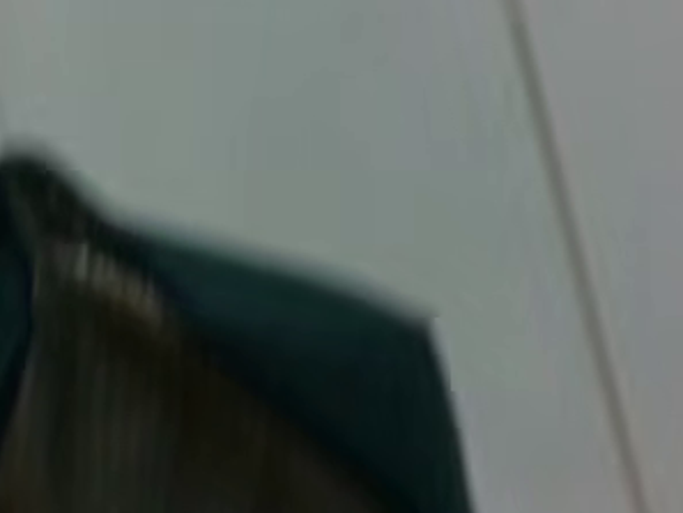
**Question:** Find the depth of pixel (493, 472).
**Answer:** It's about 63.7 centimeters away.

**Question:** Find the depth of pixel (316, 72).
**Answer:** It's about 66.3 centimeters away.

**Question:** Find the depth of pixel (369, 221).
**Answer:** It's about 65.9 centimeters away.

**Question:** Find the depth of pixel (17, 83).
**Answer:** It's about 82.6 centimeters away.

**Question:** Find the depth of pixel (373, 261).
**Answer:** It's about 66.1 centimeters away.

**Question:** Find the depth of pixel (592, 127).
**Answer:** It's about 57.2 centimeters away.

